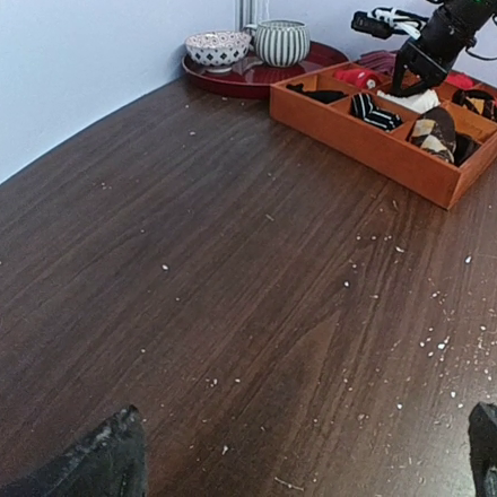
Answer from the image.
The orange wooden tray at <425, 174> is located 0.334 meters from the end effector's fingertips.
